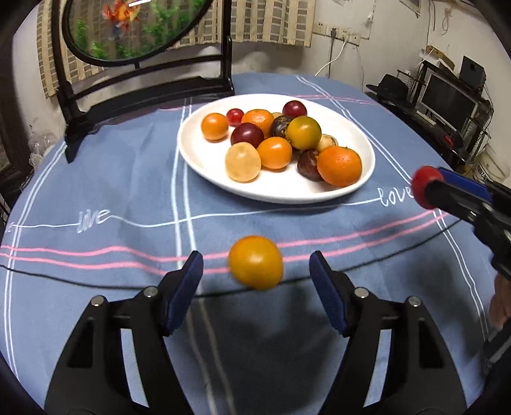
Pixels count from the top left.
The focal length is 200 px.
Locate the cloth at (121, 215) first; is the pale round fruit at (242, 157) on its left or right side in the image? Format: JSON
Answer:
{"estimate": "right"}
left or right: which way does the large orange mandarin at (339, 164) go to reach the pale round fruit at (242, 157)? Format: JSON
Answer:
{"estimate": "left"}
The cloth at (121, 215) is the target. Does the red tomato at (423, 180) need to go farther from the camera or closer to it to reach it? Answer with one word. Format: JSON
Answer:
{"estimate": "farther"}
